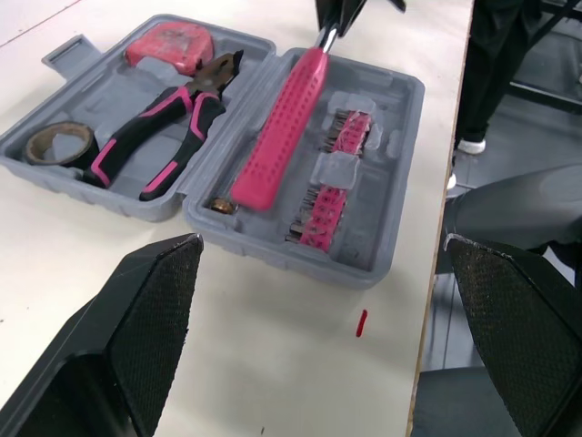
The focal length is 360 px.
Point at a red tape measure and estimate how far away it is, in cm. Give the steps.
Position in the image: (171, 44)
Edge pixels: (136, 39), (214, 53)
Span in pixels = sqrt((214 - 136)**2 + (53 - 39)**2) = 79 px
Real span ~ 6.4 cm
Distance from the camera = focal length * real span / span in pixels = 360 * 6.4 / 79 = 29.2 cm
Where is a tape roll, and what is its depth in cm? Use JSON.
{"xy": [57, 145], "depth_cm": 22.9}
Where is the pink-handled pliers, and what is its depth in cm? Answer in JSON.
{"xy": [156, 121], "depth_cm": 24.6}
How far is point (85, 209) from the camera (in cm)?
21.1
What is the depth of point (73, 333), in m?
0.057
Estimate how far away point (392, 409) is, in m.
0.170
